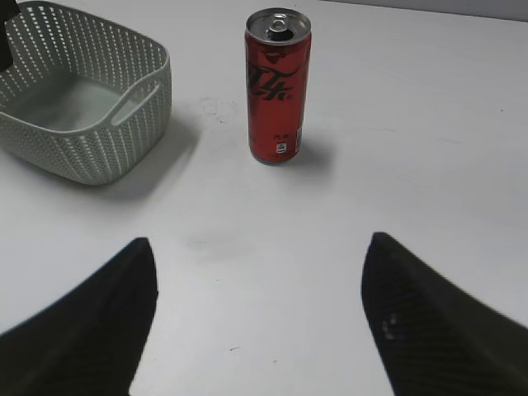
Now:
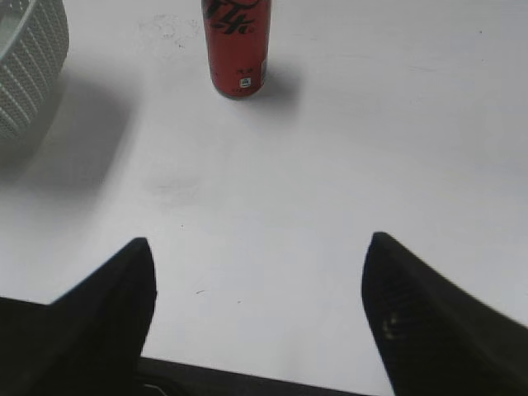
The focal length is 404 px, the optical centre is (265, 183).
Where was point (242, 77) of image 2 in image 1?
[279, 142]
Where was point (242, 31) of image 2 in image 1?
[281, 98]
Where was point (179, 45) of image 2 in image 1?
[220, 121]
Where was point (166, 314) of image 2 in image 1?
[196, 373]
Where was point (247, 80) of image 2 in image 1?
[283, 146]
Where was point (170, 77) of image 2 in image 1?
[211, 147]
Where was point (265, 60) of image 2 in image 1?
[300, 128]
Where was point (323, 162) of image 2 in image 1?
[358, 222]
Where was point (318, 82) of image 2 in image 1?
[350, 151]
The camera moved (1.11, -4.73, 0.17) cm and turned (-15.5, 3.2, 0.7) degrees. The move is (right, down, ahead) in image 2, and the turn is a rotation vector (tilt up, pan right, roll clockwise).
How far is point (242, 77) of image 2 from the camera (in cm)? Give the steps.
Same point in image 1: (279, 142)
Lens distortion: small
Without the rotation = (279, 142) rotated by (15.5, -3.2, -0.7) degrees = (255, 25)
Parallax in y = 25 - 77 = -52 px
Pixels from centre = 25 - 183 = -158 px
Depth = (focal length * move down - pixels from centre * move ahead) / parallax = (404 * (-4.73) - (-158) * 0.17) / (-52) = (-1910.92 - (-26.86)) / (-52) = -1884.06 / (-52) = 36.2 cm
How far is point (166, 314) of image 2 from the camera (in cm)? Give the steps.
Same point in image 1: (196, 373)
Lens distortion: small
Without the rotation = (196, 373) rotated by (15.5, -3.2, -0.7) degrees = (181, 254)
Parallax in y = 254 - 314 = -60 px
Pixels from centre = 254 - 183 = 71 px
Depth = (focal length * move down - pixels from centre * move ahead) / parallax = (404 * (-4.73) - 71 * 0.17) / (-60) = (-1910.92 - 12.07) / (-60) = -1922.99 / (-60) = 32.0 cm
